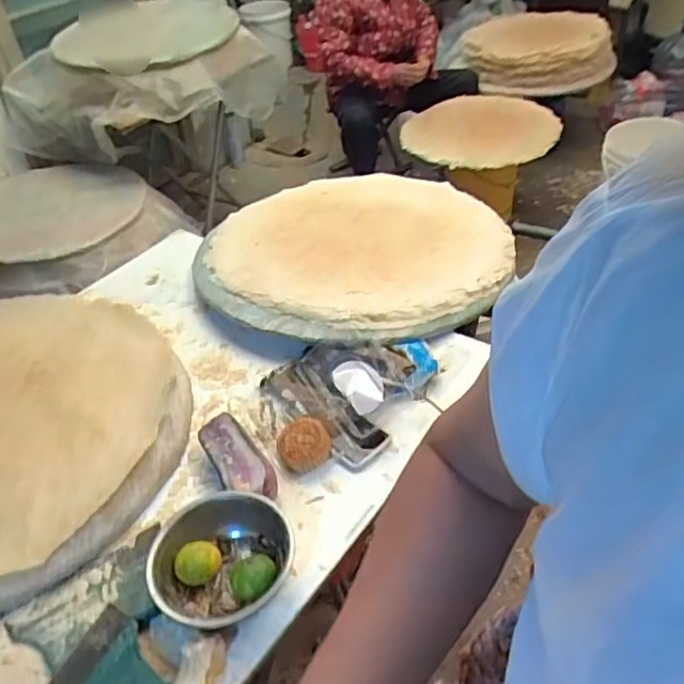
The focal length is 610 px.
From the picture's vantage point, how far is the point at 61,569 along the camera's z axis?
75.2cm

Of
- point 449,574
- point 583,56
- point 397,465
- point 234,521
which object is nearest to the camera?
point 449,574

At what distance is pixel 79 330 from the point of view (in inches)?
44.03

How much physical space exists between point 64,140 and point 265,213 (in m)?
1.21

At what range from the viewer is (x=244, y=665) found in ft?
2.16

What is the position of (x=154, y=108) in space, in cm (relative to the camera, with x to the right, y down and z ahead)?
(-61.4, -76.4, 200.0)

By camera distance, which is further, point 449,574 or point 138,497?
point 138,497

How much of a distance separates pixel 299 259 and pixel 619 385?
1.03m

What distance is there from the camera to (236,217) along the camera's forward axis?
1364 mm

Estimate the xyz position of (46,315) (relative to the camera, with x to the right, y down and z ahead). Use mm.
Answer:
(-556, -49, 1150)

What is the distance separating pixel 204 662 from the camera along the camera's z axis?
0.63m

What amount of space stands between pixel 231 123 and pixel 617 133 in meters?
1.57

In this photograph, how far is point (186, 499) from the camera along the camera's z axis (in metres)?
0.84

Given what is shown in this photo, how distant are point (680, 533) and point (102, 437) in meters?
0.84

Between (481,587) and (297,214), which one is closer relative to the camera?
(481,587)

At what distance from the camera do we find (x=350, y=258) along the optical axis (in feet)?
3.97

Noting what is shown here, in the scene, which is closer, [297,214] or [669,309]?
[669,309]

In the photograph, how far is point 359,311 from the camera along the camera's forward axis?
1.03m

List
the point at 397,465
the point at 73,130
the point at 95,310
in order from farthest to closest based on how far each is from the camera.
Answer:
the point at 73,130 > the point at 95,310 > the point at 397,465

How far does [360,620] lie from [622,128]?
90.85 inches

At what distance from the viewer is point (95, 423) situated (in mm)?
915

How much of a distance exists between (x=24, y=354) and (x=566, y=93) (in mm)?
2335

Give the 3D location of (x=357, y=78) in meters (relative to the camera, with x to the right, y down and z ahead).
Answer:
(0.060, -1.023, 2.374)
